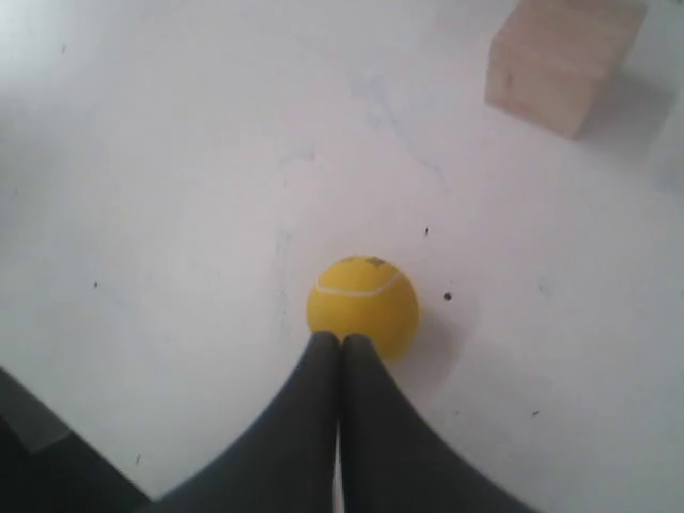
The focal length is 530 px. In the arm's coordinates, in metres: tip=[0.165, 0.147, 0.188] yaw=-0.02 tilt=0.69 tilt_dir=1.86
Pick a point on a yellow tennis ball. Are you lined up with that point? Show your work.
Yellow tennis ball: at (364, 296)
Where the gripper would land if lowered straight down: (412, 388)
Offset right in the image: about -0.017 m
Offset up in the image: about 0.041 m
Image right, in the arm's axes = (cos(yaw), sin(yaw)) = (cos(-0.02), sin(-0.02)) = (1.000, -0.020)
Image up, in the arm's axes = (-sin(yaw), cos(yaw)) = (0.020, 1.000)
Move = offset right * image right + offset up * image up = -0.017 * (1.000, -0.020) + 0.041 * (0.020, 1.000) = (-0.016, 0.041) m
Target = tip + move = (0.165, 0.147) + (-0.016, 0.041) = (0.149, 0.188) m
Distance to move = sqrt((-0.016)^2 + 0.041^2) = 0.044 m
Lined up (within 0.02 m)? 0.044 >= 0.02, so no
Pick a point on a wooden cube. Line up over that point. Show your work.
Wooden cube: at (557, 52)
Where the gripper would land if lowered straight down: (412, 388)
Offset right in the image: about 0.082 m
Offset up in the image: about 0.165 m
Image right, in the arm's axes = (cos(yaw), sin(yaw)) = (cos(-0.02), sin(-0.02)) = (1.000, -0.020)
Image up, in the arm's axes = (-sin(yaw), cos(yaw)) = (0.020, 1.000)
Move = offset right * image right + offset up * image up = 0.082 * (1.000, -0.020) + 0.165 * (0.020, 1.000) = (0.085, 0.163) m
Target = tip + move = (0.165, 0.147) + (0.085, 0.163) = (0.250, 0.310) m
Distance to move = sqrt(0.085^2 + 0.163^2) = 0.184 m
Lined up before the move (within 0.02 m)? 0.184 >= 0.02, so no
